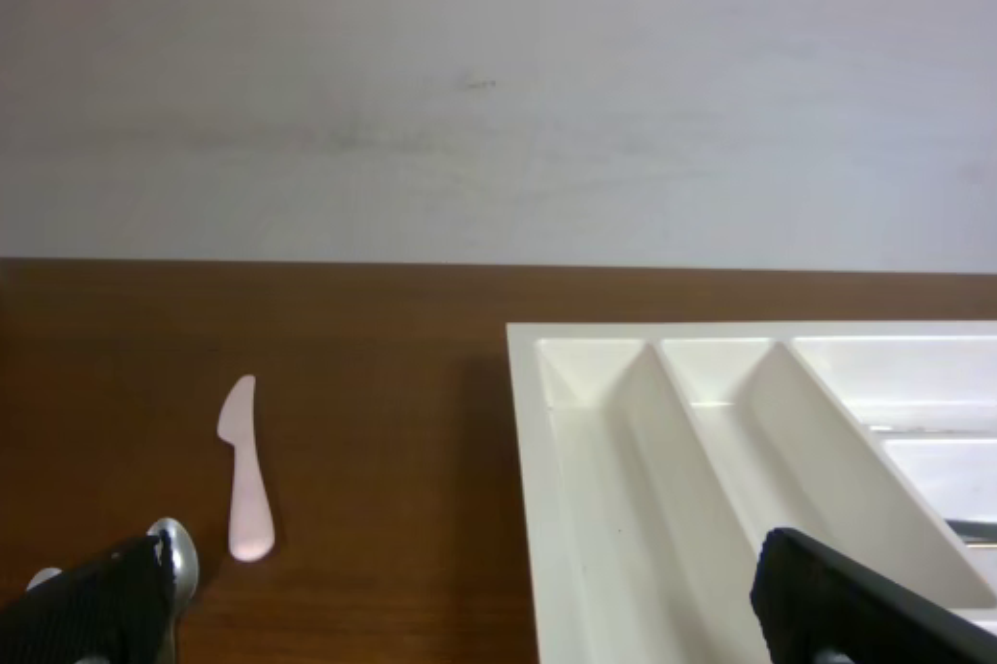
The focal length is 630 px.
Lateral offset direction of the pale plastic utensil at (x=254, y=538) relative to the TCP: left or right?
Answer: Left.
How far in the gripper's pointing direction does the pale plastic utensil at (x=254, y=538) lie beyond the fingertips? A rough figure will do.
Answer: ~6 inches.
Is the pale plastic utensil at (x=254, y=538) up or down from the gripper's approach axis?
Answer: Down.
